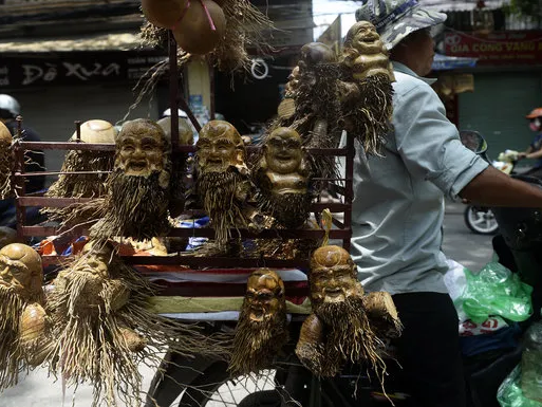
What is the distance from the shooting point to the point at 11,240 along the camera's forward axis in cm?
177

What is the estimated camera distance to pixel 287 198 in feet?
4.81

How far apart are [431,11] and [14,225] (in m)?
3.56

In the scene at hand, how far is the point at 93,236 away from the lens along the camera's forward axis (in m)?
1.55

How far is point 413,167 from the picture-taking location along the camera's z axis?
1748 millimetres

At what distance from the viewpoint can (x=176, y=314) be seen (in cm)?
165

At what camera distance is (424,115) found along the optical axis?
5.66 feet

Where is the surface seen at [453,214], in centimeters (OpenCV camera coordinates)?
(356, 21, 1100)

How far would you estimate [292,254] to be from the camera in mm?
2081

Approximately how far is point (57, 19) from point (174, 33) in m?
9.46

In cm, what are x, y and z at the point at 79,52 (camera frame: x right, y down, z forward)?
(-320, -253, 943)

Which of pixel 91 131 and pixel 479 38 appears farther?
pixel 479 38

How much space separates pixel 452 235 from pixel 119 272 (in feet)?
24.5

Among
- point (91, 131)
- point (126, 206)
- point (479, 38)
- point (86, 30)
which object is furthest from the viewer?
point (479, 38)

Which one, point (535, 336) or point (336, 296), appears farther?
point (535, 336)

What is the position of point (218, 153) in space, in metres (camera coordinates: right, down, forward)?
(-0.14, -0.13, 1.50)

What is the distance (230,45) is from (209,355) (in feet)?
3.52

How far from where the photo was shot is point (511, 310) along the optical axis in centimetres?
217

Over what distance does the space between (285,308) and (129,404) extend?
0.50 meters

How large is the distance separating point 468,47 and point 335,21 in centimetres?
670

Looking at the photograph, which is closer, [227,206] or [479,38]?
[227,206]

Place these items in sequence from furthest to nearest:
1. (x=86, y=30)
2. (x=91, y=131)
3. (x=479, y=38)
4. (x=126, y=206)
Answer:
(x=479, y=38) > (x=86, y=30) > (x=91, y=131) > (x=126, y=206)

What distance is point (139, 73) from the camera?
991 centimetres
